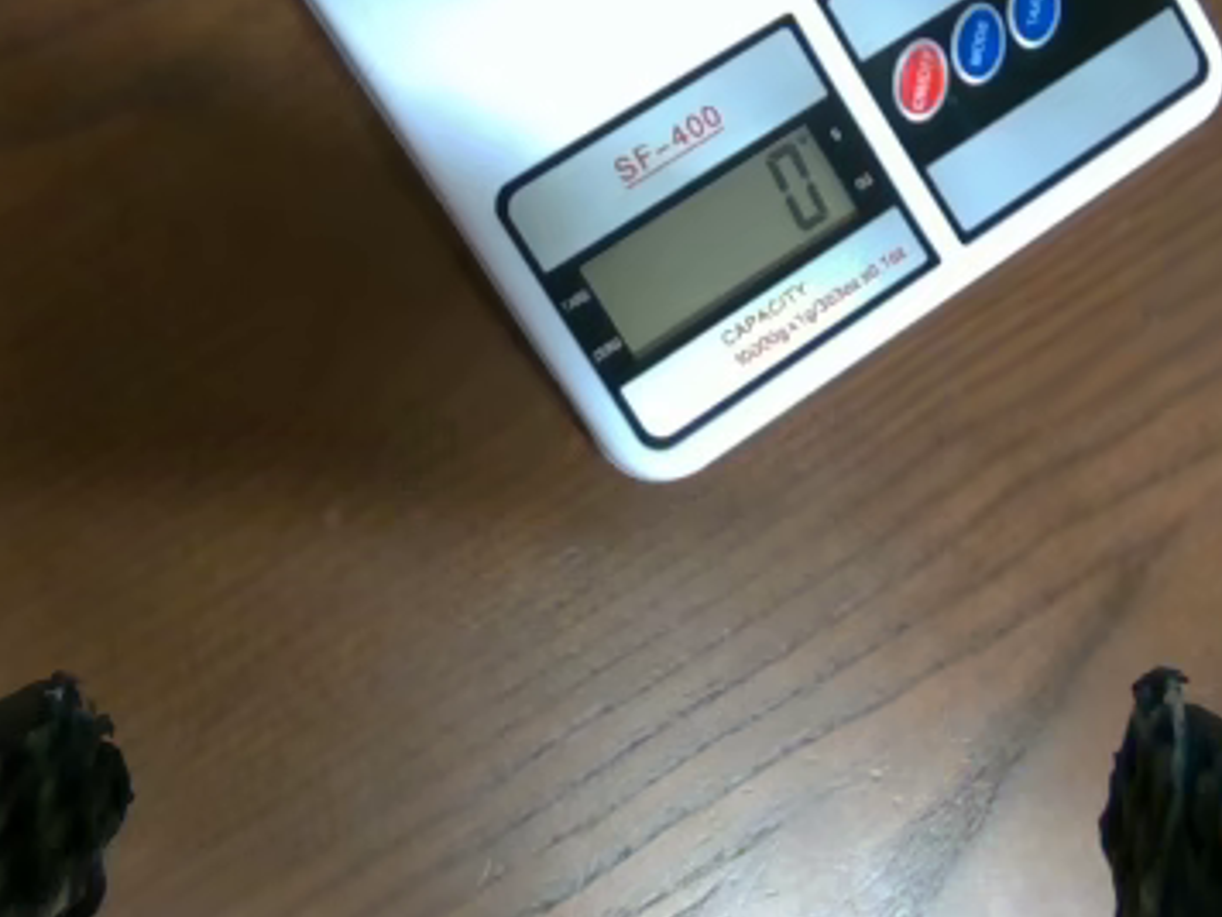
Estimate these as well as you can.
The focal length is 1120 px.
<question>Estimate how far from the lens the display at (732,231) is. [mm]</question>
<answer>205 millimeters</answer>
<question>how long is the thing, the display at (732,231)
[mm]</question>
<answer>50 millimeters</answer>
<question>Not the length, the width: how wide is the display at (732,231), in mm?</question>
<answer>19 millimeters</answer>
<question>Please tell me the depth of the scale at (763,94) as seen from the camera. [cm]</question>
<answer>20.7 centimeters</answer>
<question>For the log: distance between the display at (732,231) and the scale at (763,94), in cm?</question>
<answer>2.6 centimeters</answer>
